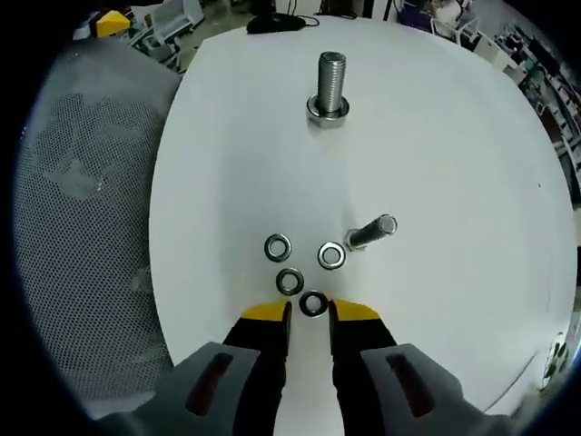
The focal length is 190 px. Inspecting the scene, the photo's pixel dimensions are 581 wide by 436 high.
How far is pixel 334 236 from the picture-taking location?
0.428 ft

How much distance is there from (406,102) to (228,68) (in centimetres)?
23.4

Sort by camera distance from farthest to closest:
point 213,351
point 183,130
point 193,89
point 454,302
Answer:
point 193,89, point 183,130, point 454,302, point 213,351

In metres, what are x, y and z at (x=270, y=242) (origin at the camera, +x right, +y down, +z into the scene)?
(-0.022, 0.017, 0.131)

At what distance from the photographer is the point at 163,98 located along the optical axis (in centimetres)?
19.7

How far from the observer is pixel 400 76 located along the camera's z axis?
0.175m

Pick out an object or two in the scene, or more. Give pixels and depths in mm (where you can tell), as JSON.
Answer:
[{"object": "thinner bolt", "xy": [371, 232], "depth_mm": 84}, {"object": "white table", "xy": [436, 136], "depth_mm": 149}, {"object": "grey mesh chair", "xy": [82, 182]}, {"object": "large threaded stud", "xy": [332, 83], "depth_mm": 111}]

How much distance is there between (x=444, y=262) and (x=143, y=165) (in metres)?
0.322

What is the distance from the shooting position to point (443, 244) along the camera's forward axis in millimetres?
124

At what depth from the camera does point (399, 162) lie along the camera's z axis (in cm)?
14.3

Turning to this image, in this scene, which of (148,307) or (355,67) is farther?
(355,67)

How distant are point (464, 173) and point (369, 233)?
150mm

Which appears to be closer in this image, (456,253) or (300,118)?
(456,253)

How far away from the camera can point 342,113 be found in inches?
5.47

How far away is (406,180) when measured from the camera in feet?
0.454

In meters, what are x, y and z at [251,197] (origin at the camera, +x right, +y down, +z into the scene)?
(-0.037, -0.015, 0.140)

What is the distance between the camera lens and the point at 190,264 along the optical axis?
5.10 inches
